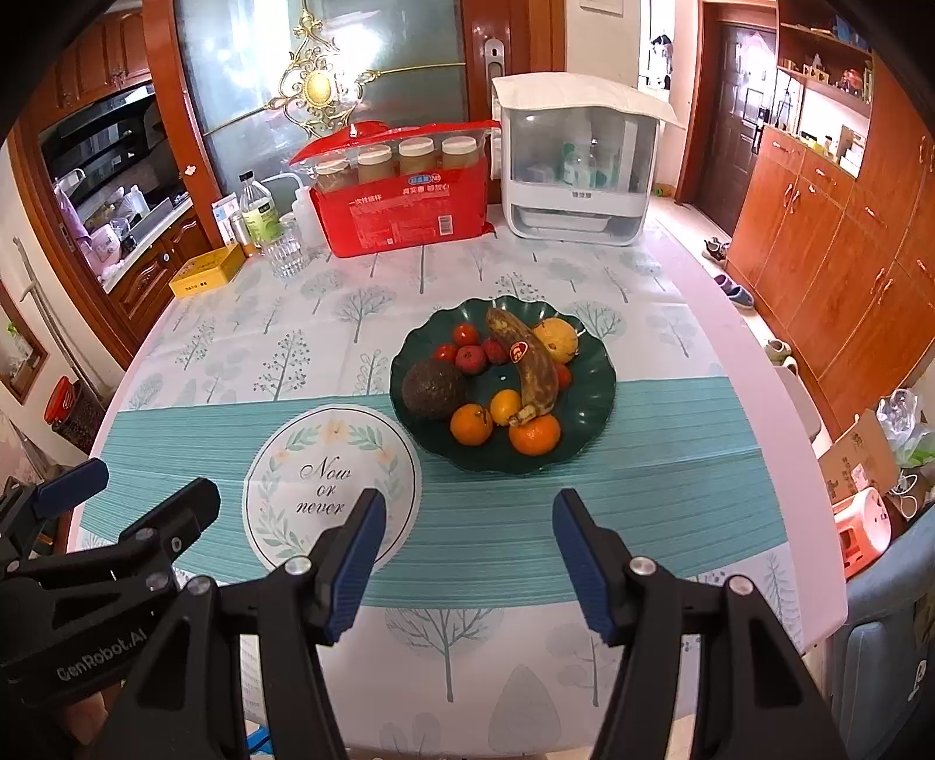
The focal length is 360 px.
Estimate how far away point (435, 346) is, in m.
0.421
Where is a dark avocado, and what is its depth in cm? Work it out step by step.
Position in the image: (433, 383)
Edges: (402, 384), (465, 394)
Apparent size = sqrt((465 - 402)^2 + (394 - 384)^2) = 64 px
Real size ≈ 6.1 cm
Distance = focal length * real size / apparent size = 360 * 6.1 / 64 = 34.3 cm
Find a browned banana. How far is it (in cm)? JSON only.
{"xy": [527, 352], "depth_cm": 33.9}
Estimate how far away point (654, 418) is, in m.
0.358
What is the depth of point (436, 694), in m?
0.218
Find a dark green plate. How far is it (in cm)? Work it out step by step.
Position in the image: (582, 410)
Edges: (391, 376), (615, 392)
Apparent size = sqrt((615 - 391)^2 + (392 - 376)^2) = 225 px
Real size ≈ 24.0 cm
Distance = focal length * real size / apparent size = 360 * 24.0 / 225 = 38.4 cm
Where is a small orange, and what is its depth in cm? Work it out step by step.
Position in the image: (472, 423)
Edges: (455, 438), (488, 412)
Apparent size = sqrt((488 - 455)^2 + (438 - 412)^2) = 42 px
Real size ≈ 3.9 cm
Distance = focal length * real size / apparent size = 360 * 3.9 / 42 = 33.4 cm
